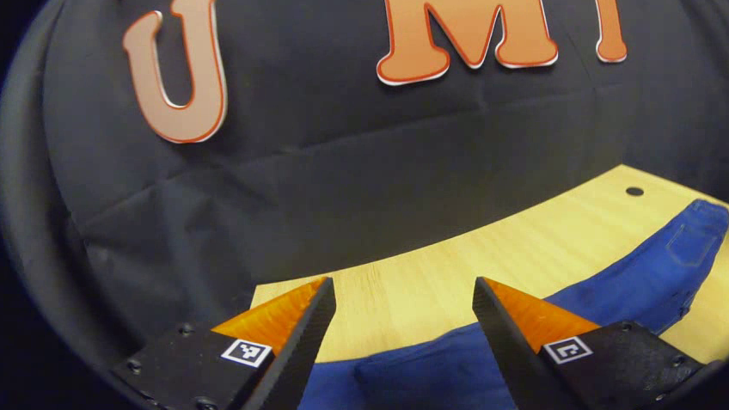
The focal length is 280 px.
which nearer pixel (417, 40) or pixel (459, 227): pixel (417, 40)
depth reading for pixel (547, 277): 23.4 centimetres
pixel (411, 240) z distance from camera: 32.7 centimetres
